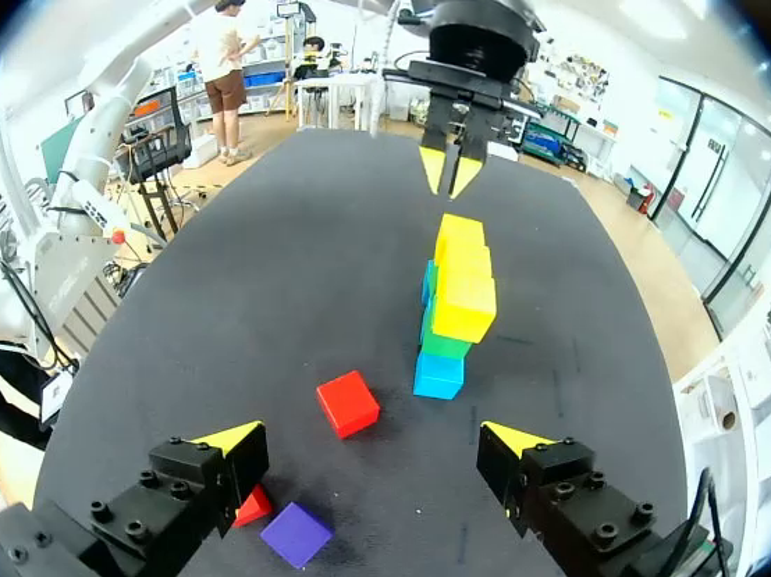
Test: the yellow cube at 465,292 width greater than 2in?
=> nope
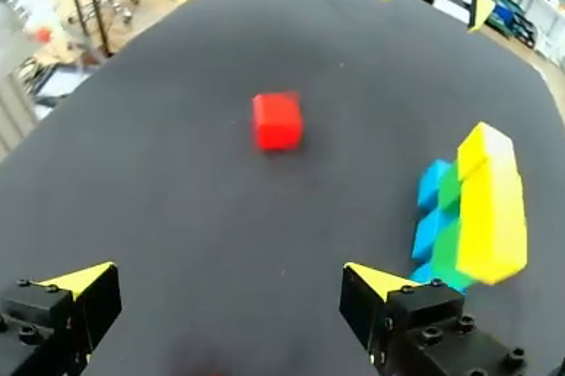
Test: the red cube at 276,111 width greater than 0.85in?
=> yep
